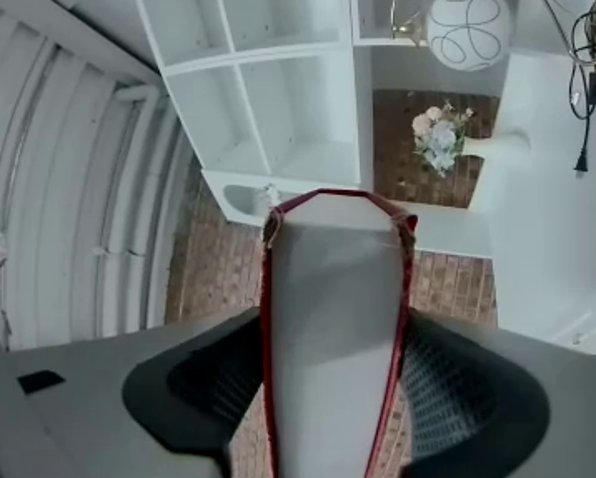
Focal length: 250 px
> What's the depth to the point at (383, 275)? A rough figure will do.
0.08 m.
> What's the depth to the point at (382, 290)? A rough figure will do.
0.08 m.
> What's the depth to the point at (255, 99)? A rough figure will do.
0.72 m.
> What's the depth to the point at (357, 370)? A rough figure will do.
0.09 m.
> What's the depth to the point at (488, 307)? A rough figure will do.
1.07 m.
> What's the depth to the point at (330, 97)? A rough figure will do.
0.85 m.
